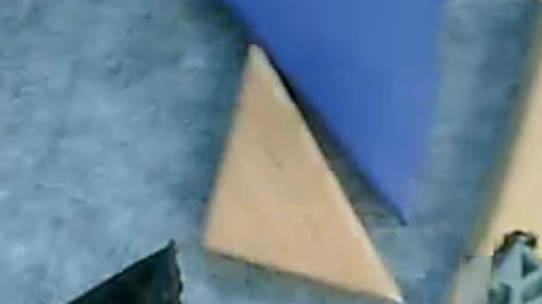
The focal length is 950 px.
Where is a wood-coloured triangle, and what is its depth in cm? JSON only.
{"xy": [281, 212], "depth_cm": 15.2}
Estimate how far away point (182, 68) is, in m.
0.156
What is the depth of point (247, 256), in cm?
15.4
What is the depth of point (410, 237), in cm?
16.3
